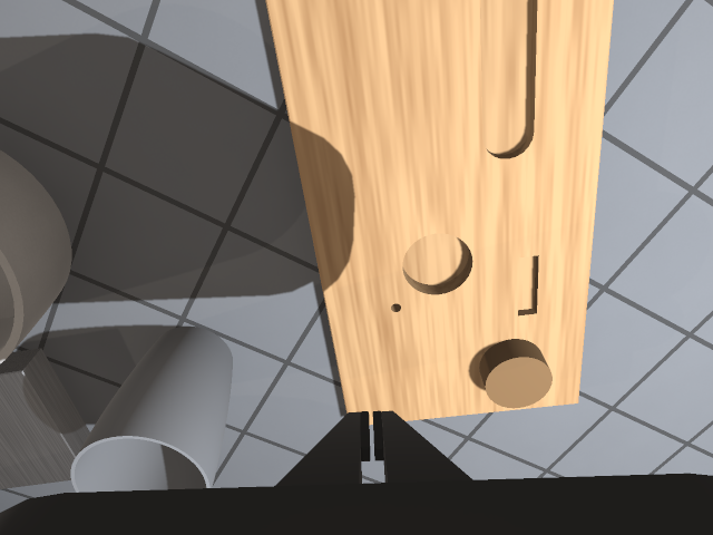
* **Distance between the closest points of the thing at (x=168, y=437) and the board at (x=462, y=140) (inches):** 1.9
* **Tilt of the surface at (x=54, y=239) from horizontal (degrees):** 87
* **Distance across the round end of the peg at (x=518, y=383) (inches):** 1.2
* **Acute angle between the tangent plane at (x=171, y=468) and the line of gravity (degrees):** 3
